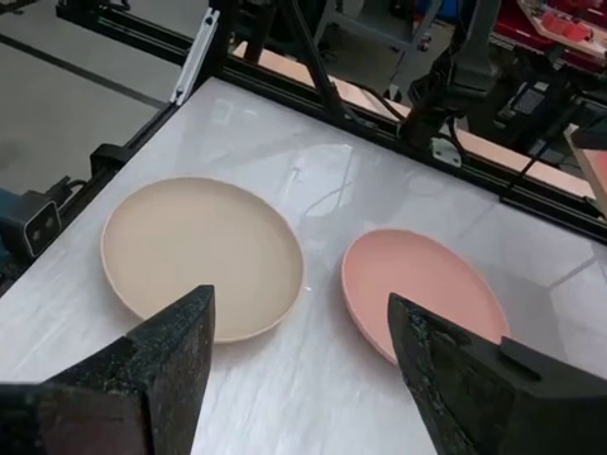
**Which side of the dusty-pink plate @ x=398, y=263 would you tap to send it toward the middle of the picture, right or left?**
Right.

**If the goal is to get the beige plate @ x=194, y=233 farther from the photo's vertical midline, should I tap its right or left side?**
Right.

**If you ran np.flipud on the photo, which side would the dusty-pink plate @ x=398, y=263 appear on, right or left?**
Right.

